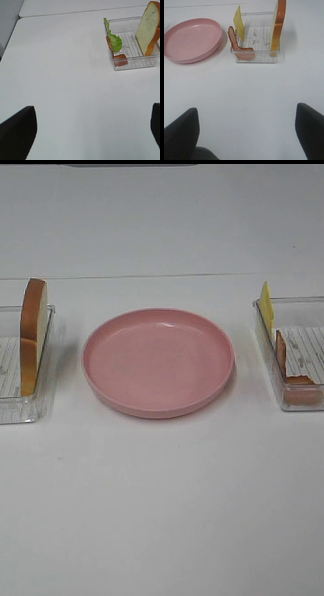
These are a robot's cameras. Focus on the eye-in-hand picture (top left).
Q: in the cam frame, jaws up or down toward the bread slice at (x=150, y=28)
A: up
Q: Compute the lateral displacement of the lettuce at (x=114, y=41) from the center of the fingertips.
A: right by 7.2 cm
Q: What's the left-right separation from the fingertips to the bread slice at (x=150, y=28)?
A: right by 16.3 cm
